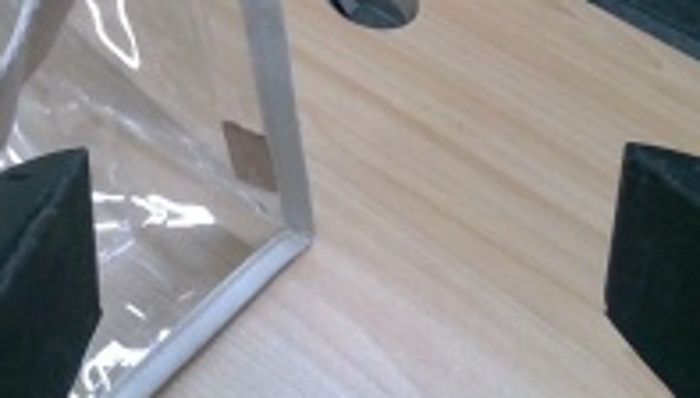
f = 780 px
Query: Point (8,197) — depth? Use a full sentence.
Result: Judging by eye, point (8,197) is 8.3 cm from the camera.
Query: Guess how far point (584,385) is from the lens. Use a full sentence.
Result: The camera's distance to point (584,385) comes out to 28.8 cm.
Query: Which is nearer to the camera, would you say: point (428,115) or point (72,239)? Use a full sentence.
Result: Checking point (428,115) against point (72,239), the one with less depth is point (72,239).
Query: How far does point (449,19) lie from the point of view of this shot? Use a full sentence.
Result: Judging by eye, point (449,19) is 38.1 cm from the camera.
